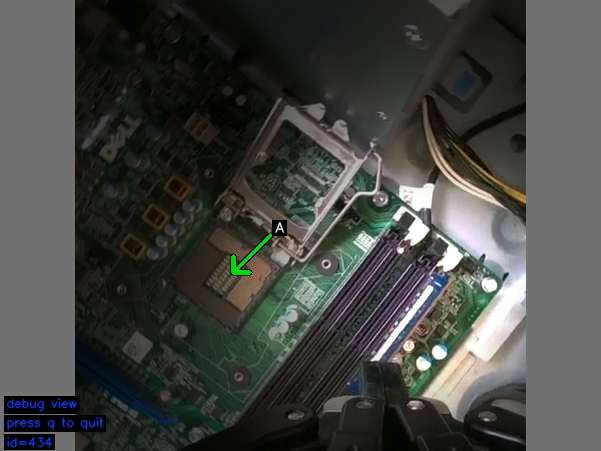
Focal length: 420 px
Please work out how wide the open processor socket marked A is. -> approximately 4.0 cm
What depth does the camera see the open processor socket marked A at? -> approximately 21.7 cm
